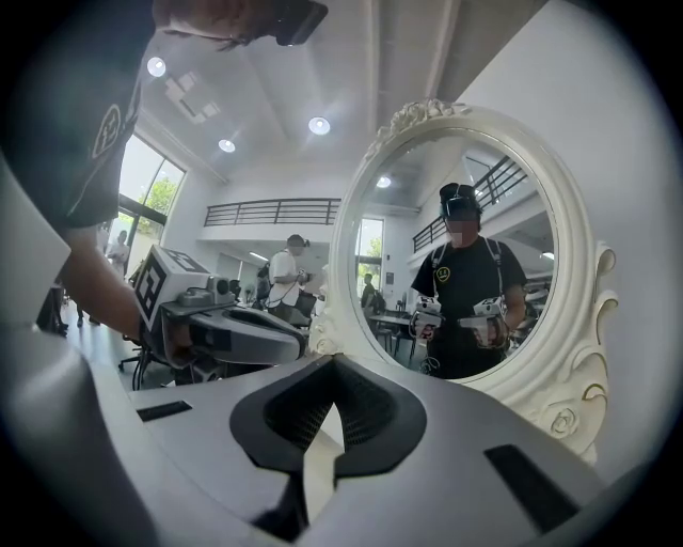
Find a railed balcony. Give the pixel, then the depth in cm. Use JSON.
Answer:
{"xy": [272, 213], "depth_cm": 351.4}

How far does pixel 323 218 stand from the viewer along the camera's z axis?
3497 mm

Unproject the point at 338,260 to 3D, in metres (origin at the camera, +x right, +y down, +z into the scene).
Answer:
(-0.008, -0.036, 0.449)

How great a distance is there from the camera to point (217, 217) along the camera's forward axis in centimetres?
349.9

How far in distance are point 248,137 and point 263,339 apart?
4723mm

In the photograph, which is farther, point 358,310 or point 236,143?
point 236,143

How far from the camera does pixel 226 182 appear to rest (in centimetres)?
365.2

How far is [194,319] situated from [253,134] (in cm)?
461.3

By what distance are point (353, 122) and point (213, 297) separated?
4.23 meters

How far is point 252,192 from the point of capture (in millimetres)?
3580

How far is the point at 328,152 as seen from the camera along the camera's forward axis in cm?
339.2

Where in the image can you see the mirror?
[459,258]

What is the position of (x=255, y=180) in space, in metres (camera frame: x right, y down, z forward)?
(-2.274, -2.456, 3.624)

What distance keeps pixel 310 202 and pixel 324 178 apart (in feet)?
2.42

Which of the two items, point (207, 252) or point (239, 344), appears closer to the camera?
point (239, 344)

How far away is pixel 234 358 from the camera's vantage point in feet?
0.36

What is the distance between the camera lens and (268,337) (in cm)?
12.1

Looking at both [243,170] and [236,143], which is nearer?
[236,143]

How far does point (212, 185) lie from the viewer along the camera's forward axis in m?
3.50
